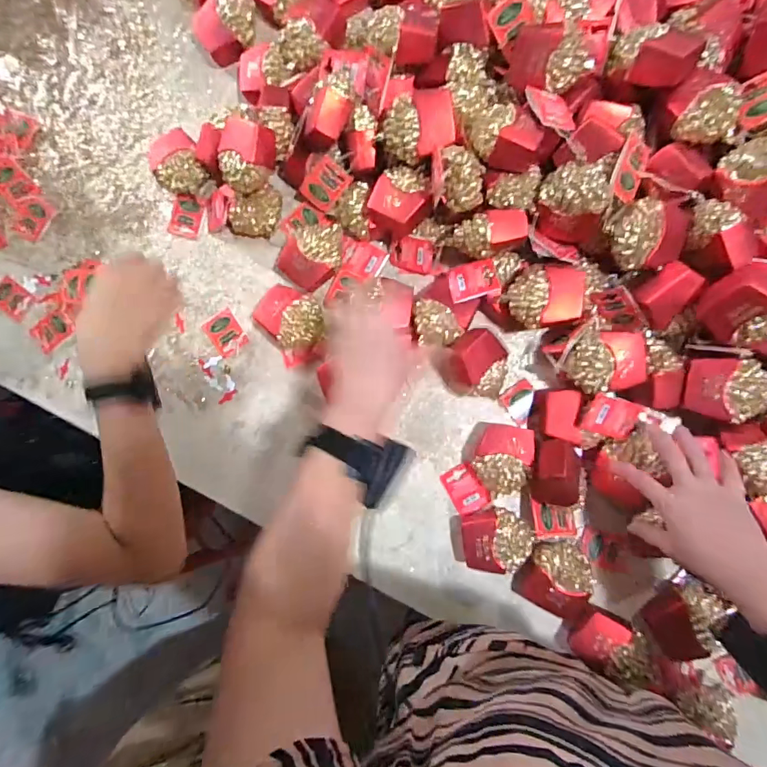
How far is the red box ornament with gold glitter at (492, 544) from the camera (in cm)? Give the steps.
Edges: (451, 540), (534, 540)
Real size ≈ 10.2 cm
Apparent size = 534 - 451 = 83 px
Focal length ≈ 470 px
Distance from the camera = focal length · real size / apparent size = 470 · 10.2 / 83 = 57.8 cm
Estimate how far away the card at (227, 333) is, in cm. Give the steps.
Edges: (213, 316), (237, 352)
Real size ≈ 6.0 cm
Apparent size = √((237 - 213)² + (352 - 316)²) = 43 px
Distance from the camera = focal length · real size / apparent size = 470 · 6.0 / 43 = 65.6 cm
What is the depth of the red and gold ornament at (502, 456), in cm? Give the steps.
Edges: (495, 423), (495, 498)
Real size ≈ 9.3 cm
Apparent size = 498 - 423 = 75 px
Distance from the camera = focal length · real size / apparent size = 470 · 9.3 / 75 = 58.3 cm
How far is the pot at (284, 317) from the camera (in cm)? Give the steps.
Edges: (252, 316), (323, 316)
Real size ≈ 9.3 cm
Apparent size = 323 - 252 = 71 px
Distance from the camera = focal length · real size / apparent size = 470 · 9.3 / 71 = 61.6 cm
